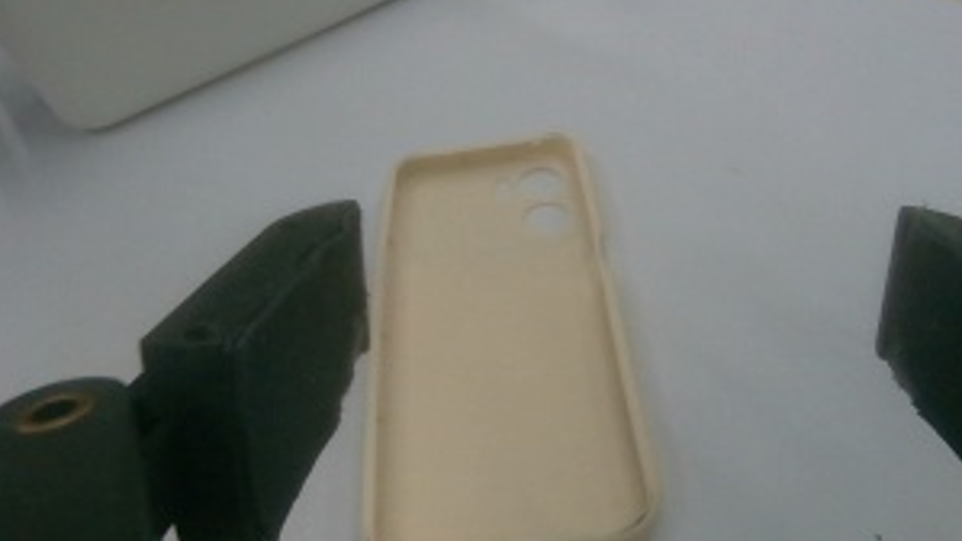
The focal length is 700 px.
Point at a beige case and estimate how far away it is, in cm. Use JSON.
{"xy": [509, 471], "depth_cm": 20.2}
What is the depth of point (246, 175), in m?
0.309
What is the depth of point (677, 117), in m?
0.315
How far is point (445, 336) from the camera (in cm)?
23.8
